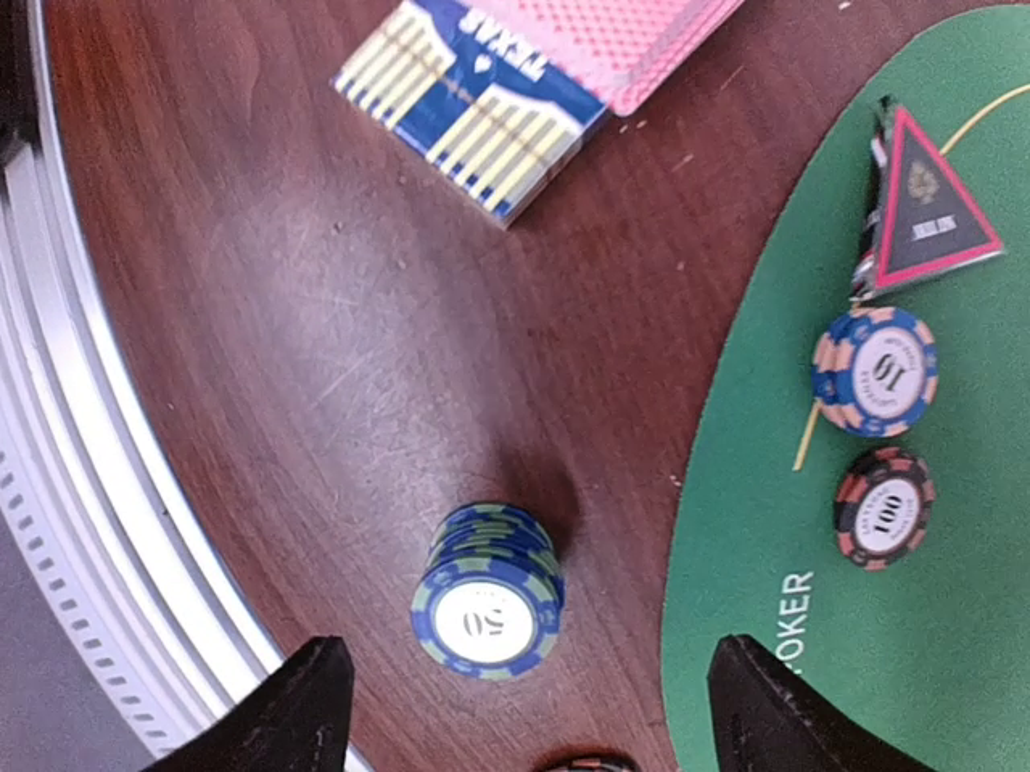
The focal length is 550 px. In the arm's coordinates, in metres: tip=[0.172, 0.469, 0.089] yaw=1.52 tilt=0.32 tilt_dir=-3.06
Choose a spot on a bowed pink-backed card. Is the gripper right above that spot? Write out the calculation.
Bowed pink-backed card: at (620, 47)
Spot straight below the gripper: (538, 580)
Offset right in the picture: about 0.022 m
Offset up in the picture: about 0.130 m
Picture right, in the arm's axes = (cos(yaw), sin(yaw)) = (cos(1.52), sin(1.52)) = (0.051, 0.999)
Picture up, in the arm's axes = (-sin(yaw), cos(yaw)) = (-0.999, 0.051)
Move = offset right * picture right + offset up * picture up = 0.022 * (0.051, 0.999) + 0.130 * (-0.999, 0.051) = (-0.129, 0.029) m
New position = tip + move = (0.172, 0.469) + (-0.129, 0.029) = (0.043, 0.498) m
Distance to move = sqrt((-0.129)^2 + 0.029^2) = 0.132 m
Lined up (within 0.02 m)? 0.132 >= 0.02, so no
